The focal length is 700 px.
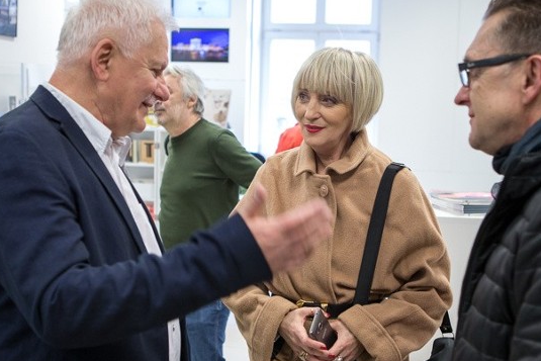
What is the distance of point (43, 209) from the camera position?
3.64ft

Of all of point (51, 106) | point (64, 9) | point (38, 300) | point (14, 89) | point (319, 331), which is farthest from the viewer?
point (64, 9)

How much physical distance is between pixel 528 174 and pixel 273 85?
320 inches

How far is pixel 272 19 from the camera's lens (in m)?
9.00

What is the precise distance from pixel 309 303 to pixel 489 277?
0.77m

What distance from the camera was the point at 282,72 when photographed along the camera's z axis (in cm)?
907

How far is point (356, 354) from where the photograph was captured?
1.75 m

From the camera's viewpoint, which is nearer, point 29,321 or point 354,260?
point 29,321

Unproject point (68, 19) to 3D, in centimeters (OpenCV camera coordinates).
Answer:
(-40, -31, 138)

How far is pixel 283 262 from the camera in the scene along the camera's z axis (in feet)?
3.50

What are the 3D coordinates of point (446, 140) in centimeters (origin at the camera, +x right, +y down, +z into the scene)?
(206, -47, 820)

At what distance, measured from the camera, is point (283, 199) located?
193 centimetres

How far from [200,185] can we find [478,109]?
193 centimetres

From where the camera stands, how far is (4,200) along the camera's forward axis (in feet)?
3.66

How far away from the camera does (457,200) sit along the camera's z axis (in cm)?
274

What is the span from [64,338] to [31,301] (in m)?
0.08

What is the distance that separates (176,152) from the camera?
314 cm

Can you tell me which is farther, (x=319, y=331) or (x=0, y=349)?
(x=319, y=331)

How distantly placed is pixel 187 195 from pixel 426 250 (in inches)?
57.4

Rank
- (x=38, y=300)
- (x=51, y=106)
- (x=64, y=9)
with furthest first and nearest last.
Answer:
(x=64, y=9), (x=51, y=106), (x=38, y=300)

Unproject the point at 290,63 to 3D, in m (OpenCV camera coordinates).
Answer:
(0.26, -1.51, 9.04)

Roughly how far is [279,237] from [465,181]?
24.5 feet
